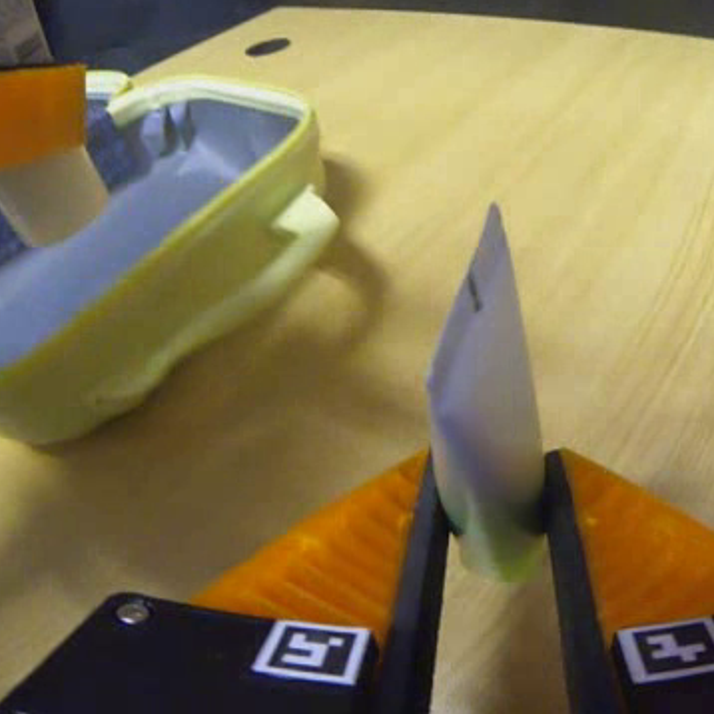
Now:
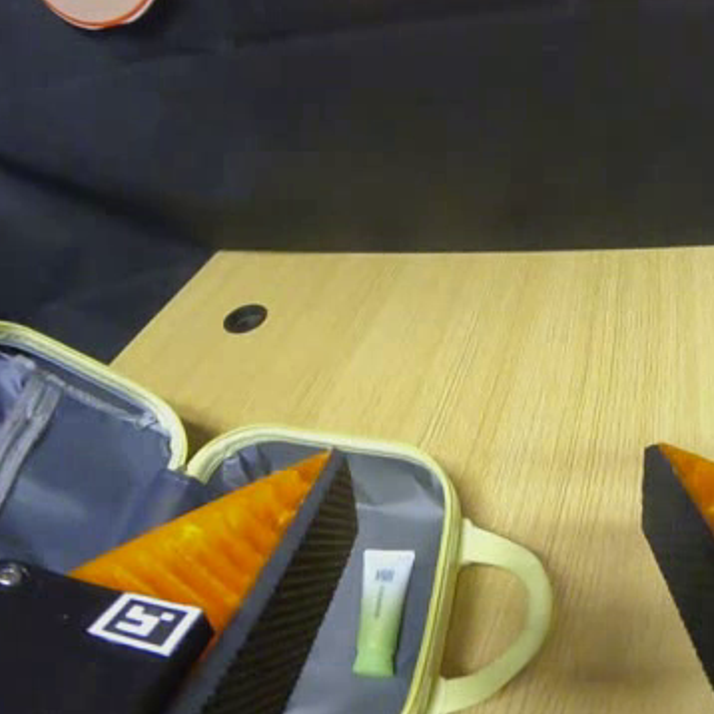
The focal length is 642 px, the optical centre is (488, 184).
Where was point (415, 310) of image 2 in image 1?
[421, 53]
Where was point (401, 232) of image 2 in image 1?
out of view
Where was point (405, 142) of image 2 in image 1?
out of view
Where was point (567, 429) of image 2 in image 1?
[503, 156]
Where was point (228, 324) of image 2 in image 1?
[249, 50]
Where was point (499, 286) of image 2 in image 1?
[514, 42]
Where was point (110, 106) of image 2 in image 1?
out of view
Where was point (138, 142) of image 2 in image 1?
out of view
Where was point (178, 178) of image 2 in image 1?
out of view
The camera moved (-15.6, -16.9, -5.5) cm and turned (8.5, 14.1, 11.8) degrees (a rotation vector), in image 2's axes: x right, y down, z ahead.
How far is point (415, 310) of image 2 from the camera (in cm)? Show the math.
Same point in image 1: (421, 53)
Lens distortion: too large to triangulate
Depth by eye ~ 64.1 cm
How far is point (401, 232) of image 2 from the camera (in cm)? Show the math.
Same point in image 1: out of view, so can't triangulate
Depth by eye ~ 69.1 cm
